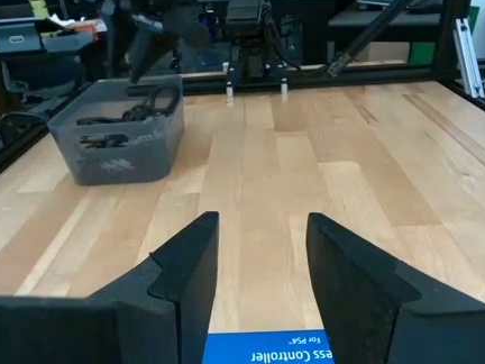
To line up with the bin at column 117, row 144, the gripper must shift left.
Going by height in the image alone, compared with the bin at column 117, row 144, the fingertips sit lower.
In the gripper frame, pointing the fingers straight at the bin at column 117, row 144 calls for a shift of 148 mm to the left and 71 mm down.
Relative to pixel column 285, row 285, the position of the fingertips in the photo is higher.
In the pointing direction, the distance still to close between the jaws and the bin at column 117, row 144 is 324 mm.
